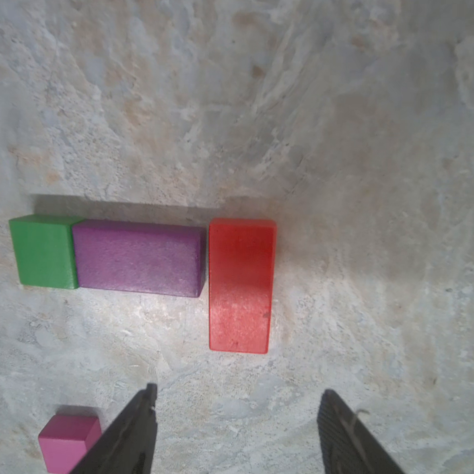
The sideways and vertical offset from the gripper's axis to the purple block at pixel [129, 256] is 5.1 cm left and 2.6 cm up.
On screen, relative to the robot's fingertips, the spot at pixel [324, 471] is lower.
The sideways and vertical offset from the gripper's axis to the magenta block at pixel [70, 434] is 10.1 cm left and 8.1 cm down.
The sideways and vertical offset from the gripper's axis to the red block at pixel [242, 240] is 0.2 cm right and 3.7 cm up.
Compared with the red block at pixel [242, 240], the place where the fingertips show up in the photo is lower.
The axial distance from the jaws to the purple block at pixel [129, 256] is 4.8 cm.
